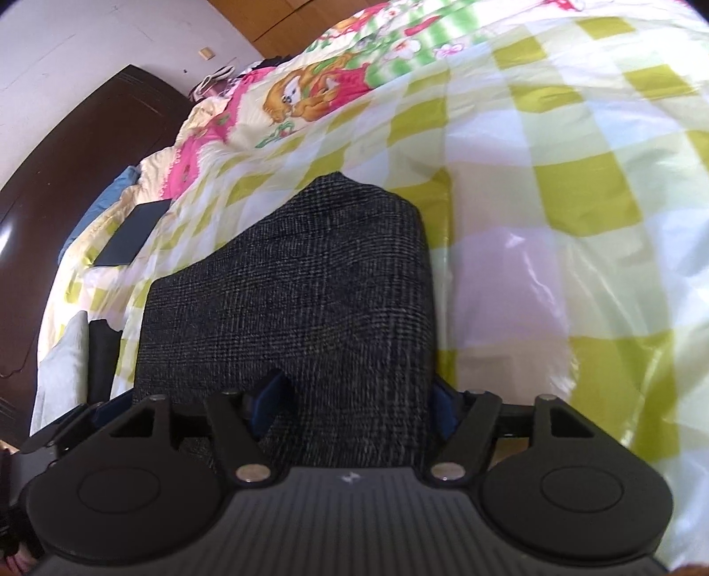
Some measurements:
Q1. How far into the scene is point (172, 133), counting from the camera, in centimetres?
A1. Around 114.0 cm.

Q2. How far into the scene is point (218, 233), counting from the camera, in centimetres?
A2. Around 35.7 cm.

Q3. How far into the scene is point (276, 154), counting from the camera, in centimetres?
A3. Around 43.6 cm.

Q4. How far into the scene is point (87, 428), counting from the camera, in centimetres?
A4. Around 18.6 cm.

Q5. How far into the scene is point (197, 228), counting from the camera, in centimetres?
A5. Around 43.9 cm.

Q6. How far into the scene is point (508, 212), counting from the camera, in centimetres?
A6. Around 15.7 cm.

